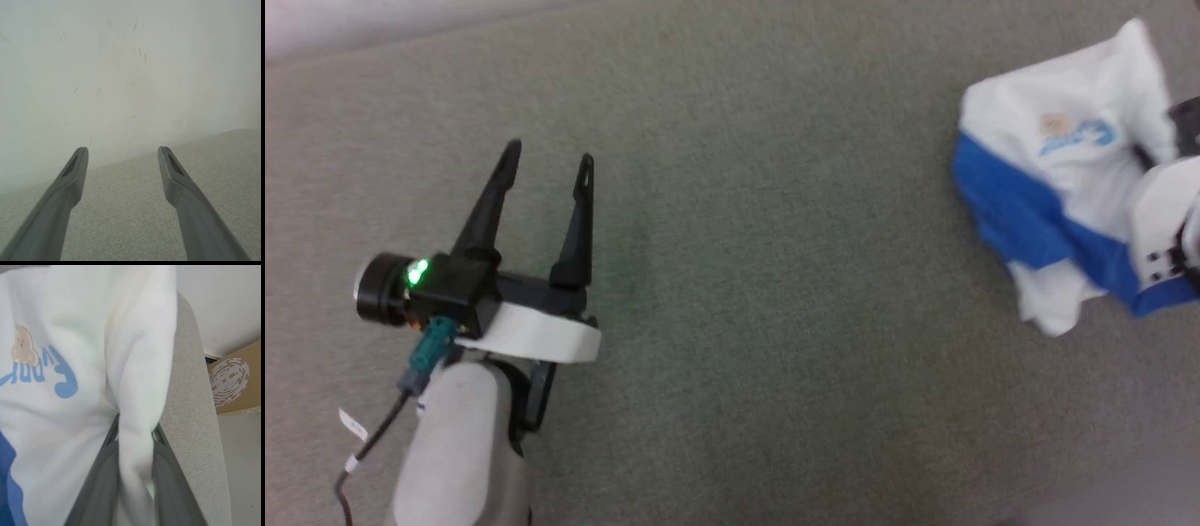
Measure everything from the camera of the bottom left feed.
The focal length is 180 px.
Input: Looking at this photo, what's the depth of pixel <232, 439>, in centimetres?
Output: around 89.2 centimetres
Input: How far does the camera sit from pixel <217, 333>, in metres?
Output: around 0.694 metres
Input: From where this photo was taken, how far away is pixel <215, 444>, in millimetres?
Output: around 283 millimetres
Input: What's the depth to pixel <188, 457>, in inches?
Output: around 9.4 inches
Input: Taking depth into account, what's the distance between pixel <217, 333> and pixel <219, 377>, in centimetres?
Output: around 18.8 centimetres
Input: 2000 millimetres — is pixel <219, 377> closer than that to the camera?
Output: yes
